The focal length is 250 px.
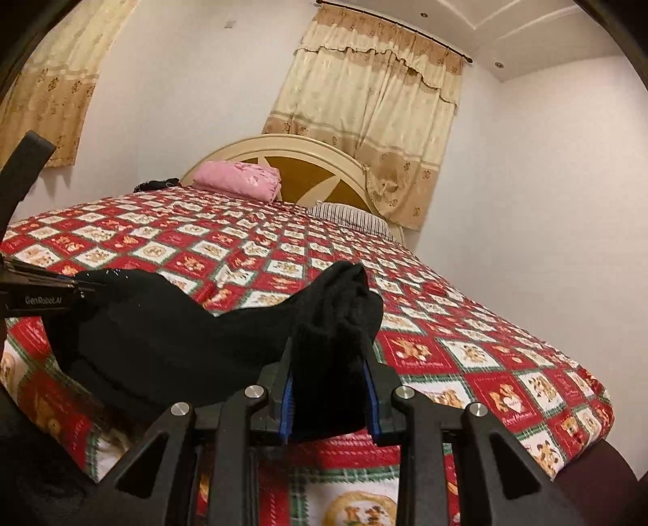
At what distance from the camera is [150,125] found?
1.572 m

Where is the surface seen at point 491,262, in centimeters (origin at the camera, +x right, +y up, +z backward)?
(120.4, 12.6, -156.4)

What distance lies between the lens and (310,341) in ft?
0.349

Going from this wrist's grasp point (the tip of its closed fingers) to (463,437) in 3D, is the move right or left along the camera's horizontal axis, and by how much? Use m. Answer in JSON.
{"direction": "right", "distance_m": 0.042}

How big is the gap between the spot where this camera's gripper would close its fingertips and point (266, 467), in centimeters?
10.2

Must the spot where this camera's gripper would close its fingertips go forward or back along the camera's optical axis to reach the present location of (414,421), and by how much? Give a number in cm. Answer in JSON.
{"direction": "back", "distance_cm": 6.8}

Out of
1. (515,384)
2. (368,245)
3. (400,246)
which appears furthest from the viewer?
(400,246)

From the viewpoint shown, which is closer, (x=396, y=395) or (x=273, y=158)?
(x=396, y=395)

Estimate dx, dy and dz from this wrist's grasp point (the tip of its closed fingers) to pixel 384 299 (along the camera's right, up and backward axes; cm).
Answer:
(12.1, -0.6, -40.7)

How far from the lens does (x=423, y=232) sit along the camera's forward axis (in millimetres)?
2098

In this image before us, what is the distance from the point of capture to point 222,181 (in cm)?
145.5

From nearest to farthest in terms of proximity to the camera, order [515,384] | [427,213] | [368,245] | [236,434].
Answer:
[236,434] → [515,384] → [368,245] → [427,213]

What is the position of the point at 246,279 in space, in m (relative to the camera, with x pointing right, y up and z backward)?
(-0.145, 0.001, -0.427)

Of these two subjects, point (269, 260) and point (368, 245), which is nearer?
point (269, 260)

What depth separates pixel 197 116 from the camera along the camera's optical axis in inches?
66.02

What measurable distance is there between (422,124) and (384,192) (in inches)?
30.46

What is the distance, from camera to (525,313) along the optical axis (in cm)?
116.1

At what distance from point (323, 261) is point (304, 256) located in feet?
0.177

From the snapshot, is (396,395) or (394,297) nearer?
(396,395)

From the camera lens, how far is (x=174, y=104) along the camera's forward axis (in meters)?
1.600

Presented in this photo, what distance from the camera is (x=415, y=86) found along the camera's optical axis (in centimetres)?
167.7

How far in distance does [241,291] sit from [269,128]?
6.359ft

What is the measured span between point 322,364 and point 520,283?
1.673 m

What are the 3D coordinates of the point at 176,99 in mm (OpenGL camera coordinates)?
(-1452, 1720, -1586)

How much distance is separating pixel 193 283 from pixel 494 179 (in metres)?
2.176

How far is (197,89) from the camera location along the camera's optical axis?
1584mm

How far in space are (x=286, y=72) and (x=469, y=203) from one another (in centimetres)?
201.1
